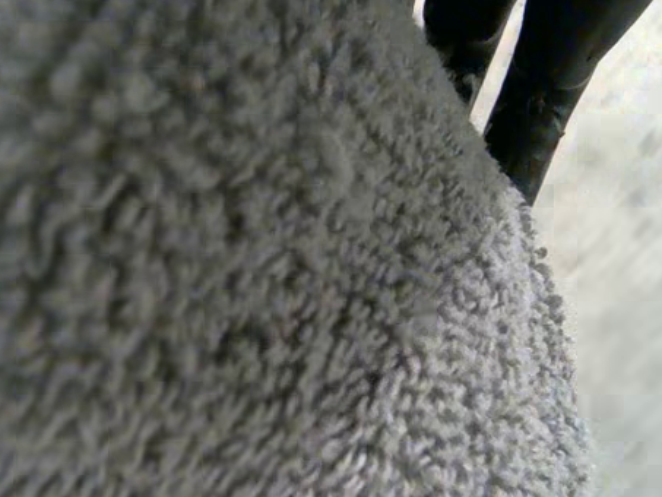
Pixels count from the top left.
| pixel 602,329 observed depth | 45.9cm |
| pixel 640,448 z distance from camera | 43.2cm |
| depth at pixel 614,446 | 43.3cm |
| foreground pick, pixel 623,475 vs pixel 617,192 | Pixel 623,475 |
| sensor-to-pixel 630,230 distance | 48.4cm |
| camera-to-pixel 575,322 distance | 46.1cm |
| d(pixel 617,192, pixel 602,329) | 11.8cm |
